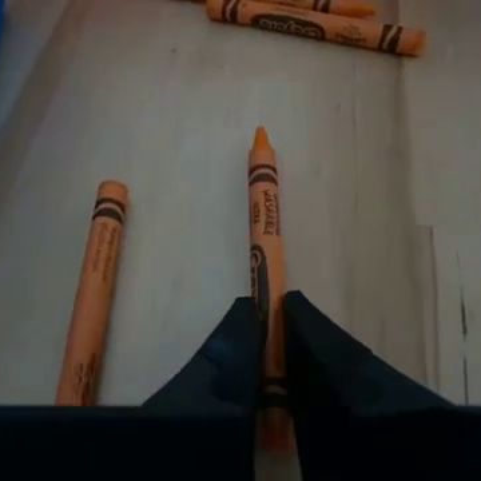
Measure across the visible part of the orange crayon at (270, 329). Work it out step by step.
Actual size: about 7.9 cm
Endpoints: (261, 127), (276, 449)
Apparent size = sqrt((276 - 261)^2 + (449 - 127)^2) = 322 px
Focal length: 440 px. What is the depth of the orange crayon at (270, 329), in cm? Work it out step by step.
Depth = focal length * actual size / apparent size = 440 * 7.9 / 322 = 10.8 cm
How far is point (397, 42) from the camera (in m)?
0.135
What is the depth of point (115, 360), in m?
0.098
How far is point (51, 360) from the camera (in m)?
0.099
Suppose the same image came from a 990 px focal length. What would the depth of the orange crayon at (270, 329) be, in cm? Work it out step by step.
Depth = focal length * actual size / apparent size = 990 * 7.9 / 322 = 24.3 cm
